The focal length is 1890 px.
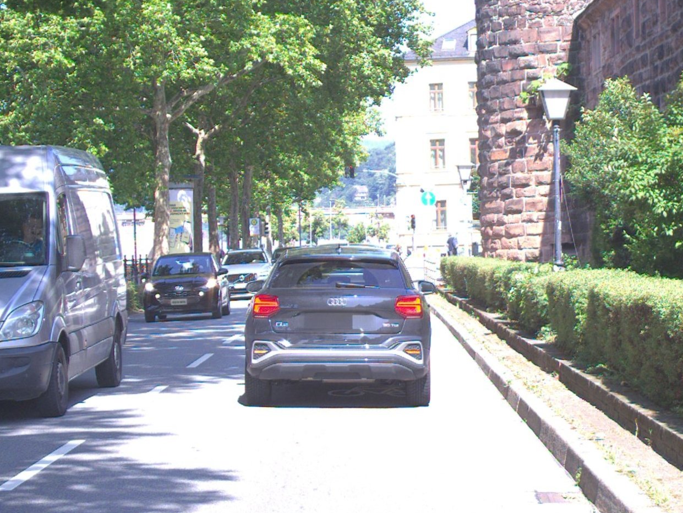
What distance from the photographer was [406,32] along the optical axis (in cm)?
6865

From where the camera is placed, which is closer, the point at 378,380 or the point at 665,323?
the point at 665,323

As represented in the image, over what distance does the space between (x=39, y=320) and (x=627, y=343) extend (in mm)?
5247

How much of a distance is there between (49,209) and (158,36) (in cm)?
4068

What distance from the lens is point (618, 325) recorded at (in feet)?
54.5

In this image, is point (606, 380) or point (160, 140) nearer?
point (606, 380)

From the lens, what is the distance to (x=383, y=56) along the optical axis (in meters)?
65.8

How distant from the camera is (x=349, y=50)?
68684mm

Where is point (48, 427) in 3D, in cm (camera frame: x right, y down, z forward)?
(-250, 145, 1618)

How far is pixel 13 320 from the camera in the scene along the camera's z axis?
664 inches

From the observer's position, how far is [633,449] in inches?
488

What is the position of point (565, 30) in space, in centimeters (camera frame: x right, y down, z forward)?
(745, -746, 6270)

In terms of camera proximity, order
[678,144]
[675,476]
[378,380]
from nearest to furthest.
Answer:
1. [675,476]
2. [378,380]
3. [678,144]

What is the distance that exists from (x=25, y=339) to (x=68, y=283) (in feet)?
2.65

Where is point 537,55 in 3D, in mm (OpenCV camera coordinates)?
(6604, -6696, 63280)

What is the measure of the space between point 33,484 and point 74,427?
4.10 metres

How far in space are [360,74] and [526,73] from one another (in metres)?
7.43

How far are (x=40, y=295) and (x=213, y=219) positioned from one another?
6172 centimetres

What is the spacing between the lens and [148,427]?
1584 cm

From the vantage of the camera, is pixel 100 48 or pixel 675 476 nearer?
pixel 675 476

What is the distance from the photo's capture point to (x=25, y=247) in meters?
19.1

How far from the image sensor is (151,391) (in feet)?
65.8

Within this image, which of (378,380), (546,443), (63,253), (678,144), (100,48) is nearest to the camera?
(546,443)
